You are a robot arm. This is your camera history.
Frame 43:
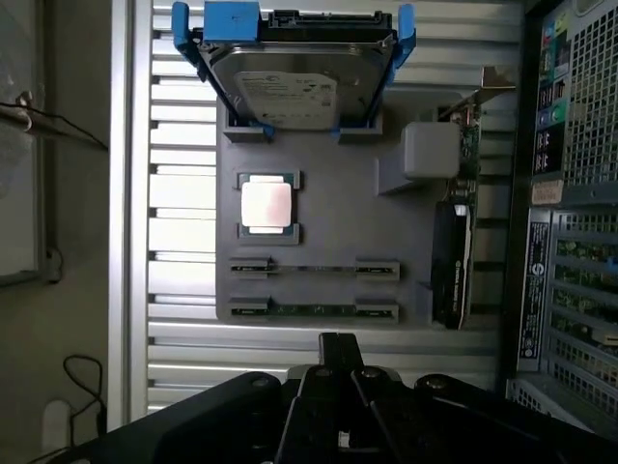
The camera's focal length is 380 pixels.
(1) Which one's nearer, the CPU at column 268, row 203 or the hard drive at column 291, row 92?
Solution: The hard drive
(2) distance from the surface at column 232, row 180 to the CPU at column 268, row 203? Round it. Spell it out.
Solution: Four centimetres
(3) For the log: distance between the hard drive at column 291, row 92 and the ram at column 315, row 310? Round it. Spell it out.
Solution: Nineteen centimetres
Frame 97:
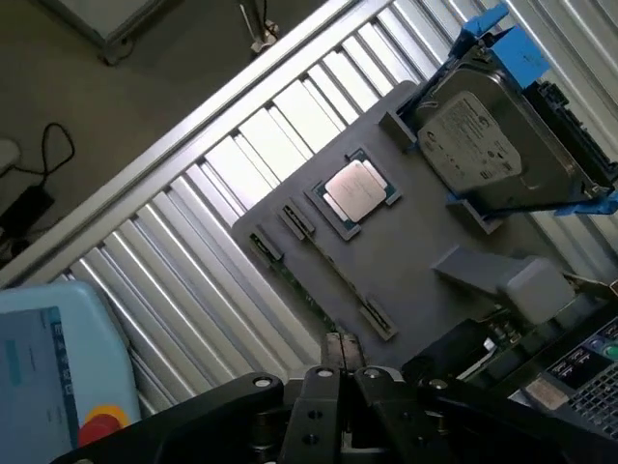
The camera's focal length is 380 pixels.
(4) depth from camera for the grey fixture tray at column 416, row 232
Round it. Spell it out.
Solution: Thirty-four centimetres
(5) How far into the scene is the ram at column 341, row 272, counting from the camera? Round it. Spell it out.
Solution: Thirty-three centimetres
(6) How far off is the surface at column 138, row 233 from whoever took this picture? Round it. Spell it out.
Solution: Thirty-five centimetres
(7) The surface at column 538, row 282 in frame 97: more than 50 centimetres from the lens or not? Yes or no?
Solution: No
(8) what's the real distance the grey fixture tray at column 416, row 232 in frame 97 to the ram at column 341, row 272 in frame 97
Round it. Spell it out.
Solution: Seven centimetres
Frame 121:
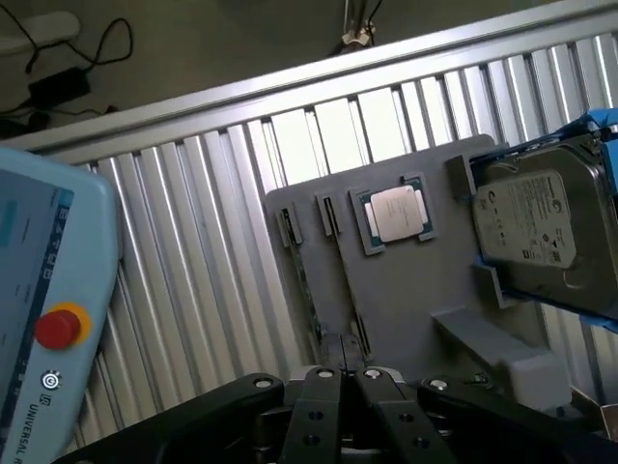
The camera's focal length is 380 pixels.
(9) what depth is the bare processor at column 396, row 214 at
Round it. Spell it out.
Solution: Thirty-two centimetres
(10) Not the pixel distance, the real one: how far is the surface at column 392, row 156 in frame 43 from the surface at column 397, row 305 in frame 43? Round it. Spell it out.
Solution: Thirteen centimetres
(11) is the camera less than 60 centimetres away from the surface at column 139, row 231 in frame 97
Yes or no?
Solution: Yes
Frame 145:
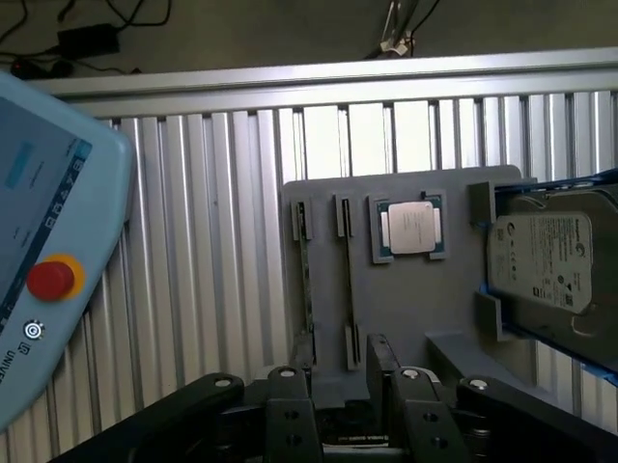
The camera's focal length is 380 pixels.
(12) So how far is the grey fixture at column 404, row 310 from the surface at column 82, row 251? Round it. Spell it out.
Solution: Twenty-seven centimetres
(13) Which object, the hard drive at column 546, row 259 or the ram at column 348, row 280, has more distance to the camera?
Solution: The ram
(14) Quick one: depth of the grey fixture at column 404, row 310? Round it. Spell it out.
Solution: Thirty-three centimetres
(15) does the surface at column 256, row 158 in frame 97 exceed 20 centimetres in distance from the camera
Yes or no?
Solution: Yes
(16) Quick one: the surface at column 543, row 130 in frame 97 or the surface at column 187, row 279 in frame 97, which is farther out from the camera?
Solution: The surface at column 187, row 279 in frame 97
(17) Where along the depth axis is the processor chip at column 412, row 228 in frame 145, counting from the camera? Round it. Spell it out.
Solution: Thirty-two centimetres
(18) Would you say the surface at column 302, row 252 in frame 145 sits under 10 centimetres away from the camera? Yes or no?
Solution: No
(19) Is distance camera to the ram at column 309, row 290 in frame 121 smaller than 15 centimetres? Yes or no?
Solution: No
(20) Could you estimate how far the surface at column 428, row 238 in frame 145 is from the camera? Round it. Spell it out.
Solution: Thirty-two centimetres
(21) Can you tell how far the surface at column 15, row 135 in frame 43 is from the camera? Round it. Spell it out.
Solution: One hundred eight centimetres
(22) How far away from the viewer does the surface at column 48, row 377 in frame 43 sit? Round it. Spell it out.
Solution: One hundred twenty-four centimetres
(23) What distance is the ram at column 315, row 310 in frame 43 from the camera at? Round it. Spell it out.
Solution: Thirty-four centimetres
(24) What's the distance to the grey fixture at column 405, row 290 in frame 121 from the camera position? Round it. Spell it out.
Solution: Thirty-four centimetres
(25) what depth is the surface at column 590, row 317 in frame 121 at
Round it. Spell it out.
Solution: Twenty-two centimetres
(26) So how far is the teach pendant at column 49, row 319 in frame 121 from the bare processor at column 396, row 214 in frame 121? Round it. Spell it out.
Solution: Twenty-nine centimetres
